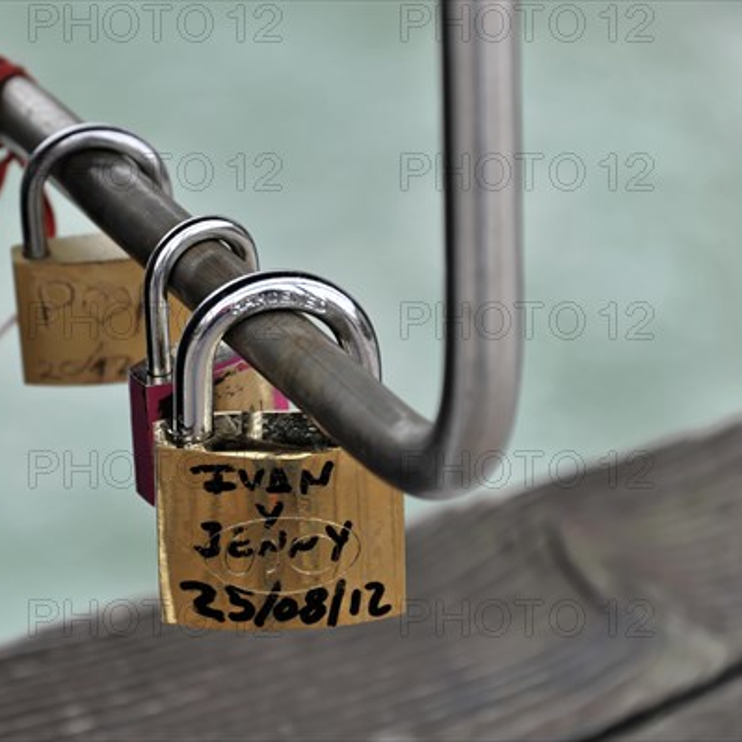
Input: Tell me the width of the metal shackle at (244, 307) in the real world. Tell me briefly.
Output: To fit around the metal shackle at (244, 307), the fingers should spread 1.2 inches.
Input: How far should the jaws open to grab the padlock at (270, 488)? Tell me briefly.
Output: The padlock at (270, 488) has a width of 1.6 inches.
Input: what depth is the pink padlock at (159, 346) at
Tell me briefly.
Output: The pink padlock at (159, 346) is at a depth of 21.7 inches.
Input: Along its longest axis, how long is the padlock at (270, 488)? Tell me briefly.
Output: The longest side of the padlock at (270, 488) is approximately 2.3 inches.
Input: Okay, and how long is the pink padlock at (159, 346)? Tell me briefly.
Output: Physically, the pink padlock at (159, 346) is about 2.1 inches in length.
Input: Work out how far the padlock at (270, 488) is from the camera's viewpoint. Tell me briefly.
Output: From the lens, the padlock at (270, 488) is about 20.1 inches away.
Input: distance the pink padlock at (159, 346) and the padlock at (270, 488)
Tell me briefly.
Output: From the pink padlock at (159, 346) to the padlock at (270, 488) it is 2.0 inches.
